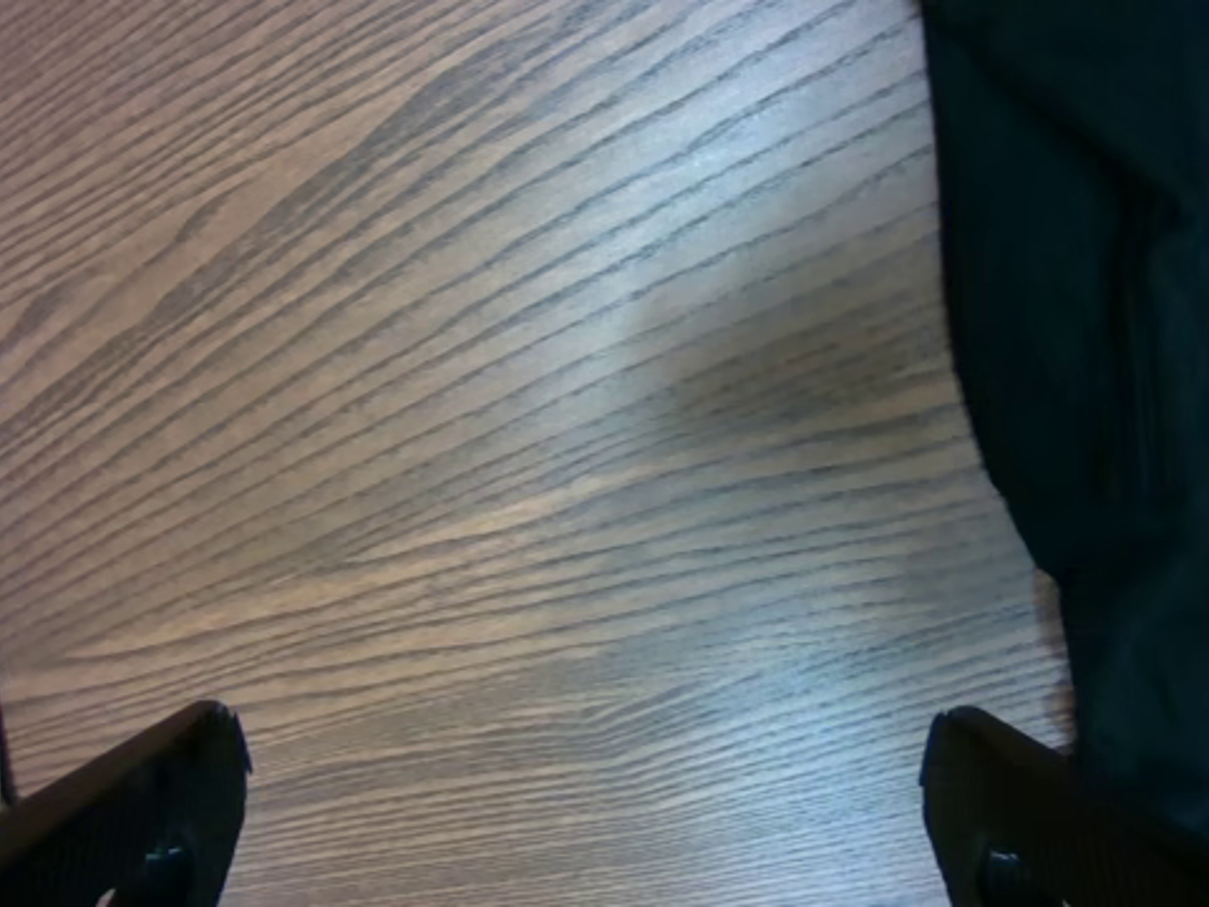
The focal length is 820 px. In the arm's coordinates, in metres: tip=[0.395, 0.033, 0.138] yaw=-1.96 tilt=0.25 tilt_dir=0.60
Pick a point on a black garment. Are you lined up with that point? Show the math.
Black garment: at (1169, 127)
Going straight down, the gripper lands at: (694, 429)
Gap right in the picture ≈ 0.097 m
Gap up in the picture ≈ 0.078 m
Picture right, in the arm's axes = (cos(yaw), sin(yaw)) = (cos(-1.96), sin(-1.96)) = (-0.379, -0.925)
Picture up, in the arm's axes = (-sin(yaw), cos(yaw)) = (0.925, -0.379)
Move = gap right × picture right + gap up × picture up = 0.097 × (-0.379, -0.925) + 0.078 × (0.925, -0.379) = (0.035, -0.119) m
New position = tip + move = (0.395, 0.033) + (0.035, -0.119) = (0.430, -0.086) m
Distance to move = √(0.035² + (-0.119)²) = 0.124 m
Lined up (within 0.02 m)? 0.124 ≥ 0.02, so no
